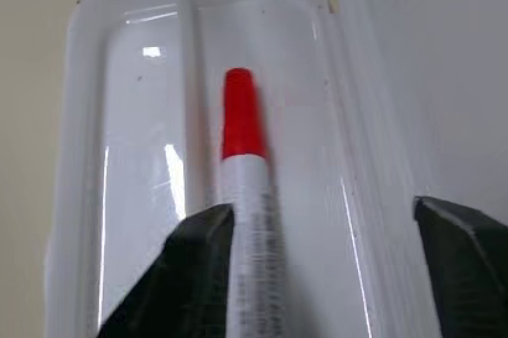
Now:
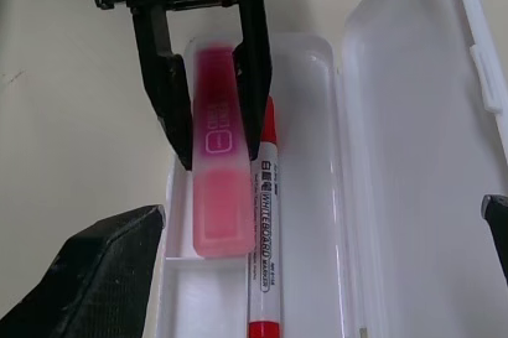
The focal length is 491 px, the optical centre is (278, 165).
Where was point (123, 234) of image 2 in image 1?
on the gripper
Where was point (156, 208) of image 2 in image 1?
on the gripper
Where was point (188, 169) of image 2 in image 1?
moved
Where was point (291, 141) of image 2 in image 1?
[267, 144]
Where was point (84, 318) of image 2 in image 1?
on the gripper
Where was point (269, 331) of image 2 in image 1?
out of view
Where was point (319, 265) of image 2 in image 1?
out of view
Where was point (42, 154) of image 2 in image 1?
out of view
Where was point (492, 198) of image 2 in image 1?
on the gripper
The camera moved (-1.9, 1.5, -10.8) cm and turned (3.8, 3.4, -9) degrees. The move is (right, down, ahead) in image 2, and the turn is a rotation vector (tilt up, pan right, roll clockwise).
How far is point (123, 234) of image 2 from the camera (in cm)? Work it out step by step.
Match in image 1: it moves with the camera, so can't triangulate
Depth ≈ 8.1 cm
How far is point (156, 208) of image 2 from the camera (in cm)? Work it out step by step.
Match in image 1: it moves with the camera, so can't triangulate
Depth ≈ 10.0 cm
